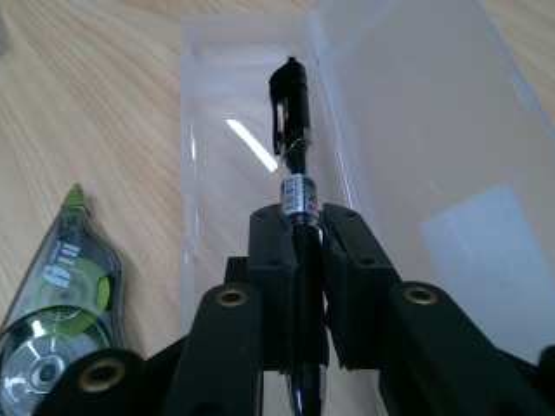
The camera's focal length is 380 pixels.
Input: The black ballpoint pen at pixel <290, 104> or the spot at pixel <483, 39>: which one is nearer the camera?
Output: black ballpoint pen at pixel <290, 104>
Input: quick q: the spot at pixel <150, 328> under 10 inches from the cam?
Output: yep
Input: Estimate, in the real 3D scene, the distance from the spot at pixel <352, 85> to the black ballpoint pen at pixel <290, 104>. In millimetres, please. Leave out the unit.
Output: 99
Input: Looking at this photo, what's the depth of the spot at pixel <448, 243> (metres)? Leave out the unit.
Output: 0.174
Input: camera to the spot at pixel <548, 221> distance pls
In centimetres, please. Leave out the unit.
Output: 18.1
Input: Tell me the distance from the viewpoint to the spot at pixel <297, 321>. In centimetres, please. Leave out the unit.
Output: 8.5
